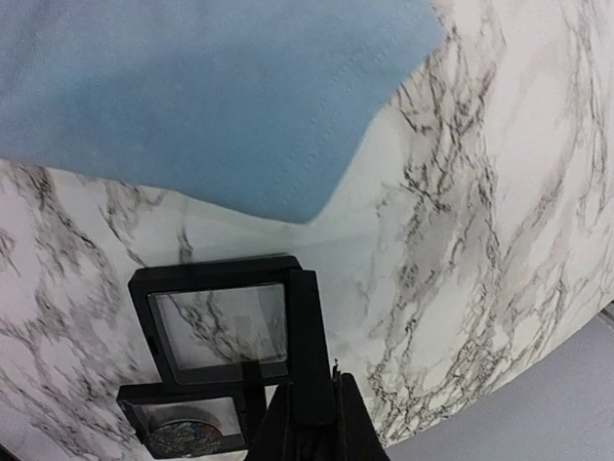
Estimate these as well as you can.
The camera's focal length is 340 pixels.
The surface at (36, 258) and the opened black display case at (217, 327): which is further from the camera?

The opened black display case at (217, 327)

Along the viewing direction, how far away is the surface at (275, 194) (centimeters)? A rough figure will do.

13 cm

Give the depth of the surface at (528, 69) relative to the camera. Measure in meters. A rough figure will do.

0.14 m

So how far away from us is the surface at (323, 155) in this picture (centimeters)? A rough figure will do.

13 cm

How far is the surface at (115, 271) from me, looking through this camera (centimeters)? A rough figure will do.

12 cm

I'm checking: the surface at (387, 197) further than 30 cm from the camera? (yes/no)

No

